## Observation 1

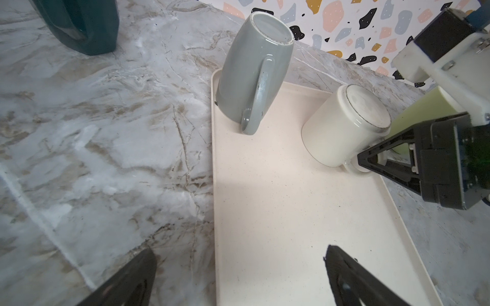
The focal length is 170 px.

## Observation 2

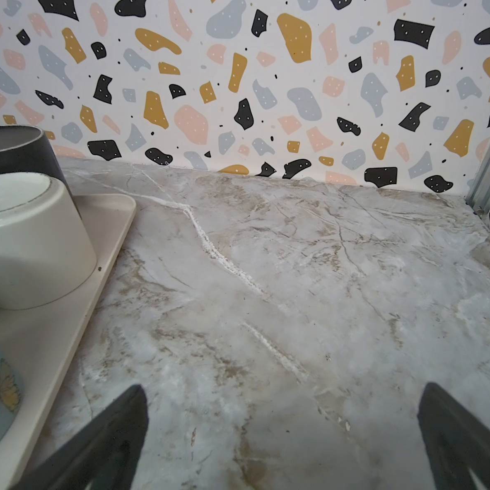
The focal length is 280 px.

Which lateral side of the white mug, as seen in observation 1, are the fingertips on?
left
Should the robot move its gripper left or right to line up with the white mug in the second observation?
left
